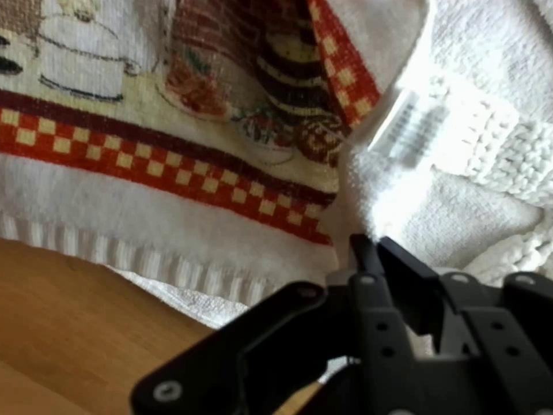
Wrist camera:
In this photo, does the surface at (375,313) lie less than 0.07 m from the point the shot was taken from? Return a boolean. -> false
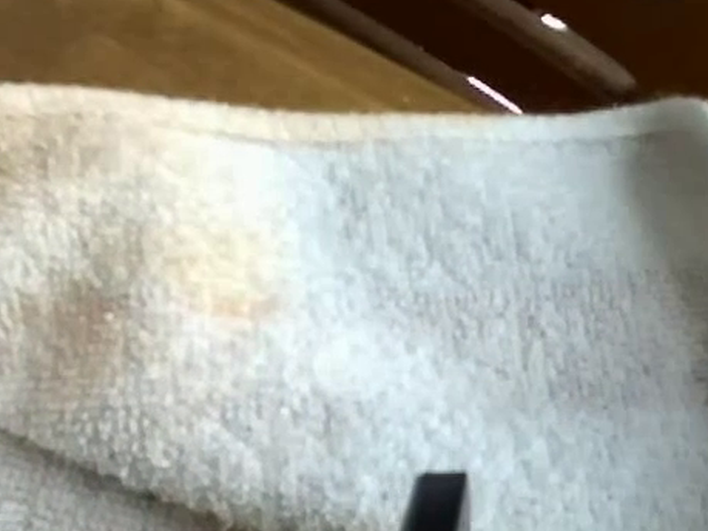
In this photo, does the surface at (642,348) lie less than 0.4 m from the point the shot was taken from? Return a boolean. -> true
